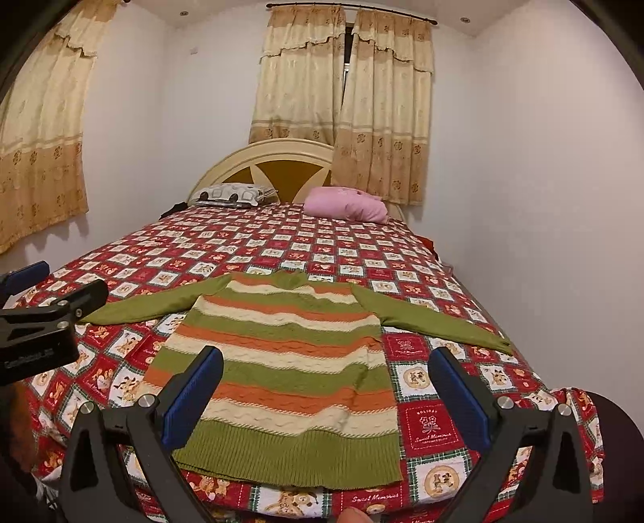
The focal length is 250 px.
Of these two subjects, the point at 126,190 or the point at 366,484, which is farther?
the point at 126,190

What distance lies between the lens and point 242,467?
19.2cm

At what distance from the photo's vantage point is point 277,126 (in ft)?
5.001

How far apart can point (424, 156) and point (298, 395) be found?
187.0 centimetres

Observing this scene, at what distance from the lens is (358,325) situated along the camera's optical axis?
0.470 m

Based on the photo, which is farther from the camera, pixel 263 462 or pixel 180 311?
pixel 180 311

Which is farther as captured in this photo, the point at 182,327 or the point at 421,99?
the point at 421,99

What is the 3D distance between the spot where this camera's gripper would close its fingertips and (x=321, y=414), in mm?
202

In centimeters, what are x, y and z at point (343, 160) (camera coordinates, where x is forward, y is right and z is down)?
(161.2, 13.4, -81.3)

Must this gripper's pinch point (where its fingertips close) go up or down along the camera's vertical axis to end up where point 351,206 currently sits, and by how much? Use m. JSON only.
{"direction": "up", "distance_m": 0.449}

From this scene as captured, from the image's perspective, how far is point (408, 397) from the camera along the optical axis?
0.314 m

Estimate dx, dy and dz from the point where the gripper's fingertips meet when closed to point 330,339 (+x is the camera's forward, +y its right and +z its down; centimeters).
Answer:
(29.3, 1.0, 7.6)

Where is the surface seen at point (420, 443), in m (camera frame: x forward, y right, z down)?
(0.240, 0.121, 0.212)

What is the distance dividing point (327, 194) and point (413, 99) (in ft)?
3.502

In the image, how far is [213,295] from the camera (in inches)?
18.92

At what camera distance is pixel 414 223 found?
1866mm

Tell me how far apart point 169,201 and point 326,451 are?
7.286ft

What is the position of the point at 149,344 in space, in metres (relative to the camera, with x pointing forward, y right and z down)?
(0.326, -0.292, 0.117)

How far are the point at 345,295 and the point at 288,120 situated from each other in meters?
1.514

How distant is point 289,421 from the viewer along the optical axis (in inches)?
10.37

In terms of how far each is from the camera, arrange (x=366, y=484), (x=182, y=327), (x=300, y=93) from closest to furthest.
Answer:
(x=366, y=484), (x=182, y=327), (x=300, y=93)

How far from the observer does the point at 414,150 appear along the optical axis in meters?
1.620

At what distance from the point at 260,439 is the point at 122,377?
226 mm

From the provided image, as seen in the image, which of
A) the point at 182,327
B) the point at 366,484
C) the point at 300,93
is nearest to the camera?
the point at 366,484

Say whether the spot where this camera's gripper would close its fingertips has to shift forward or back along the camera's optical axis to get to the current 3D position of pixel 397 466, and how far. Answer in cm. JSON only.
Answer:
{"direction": "forward", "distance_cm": 7.7}

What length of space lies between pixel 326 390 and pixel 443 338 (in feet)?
0.909

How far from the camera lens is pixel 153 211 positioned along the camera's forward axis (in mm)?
1800
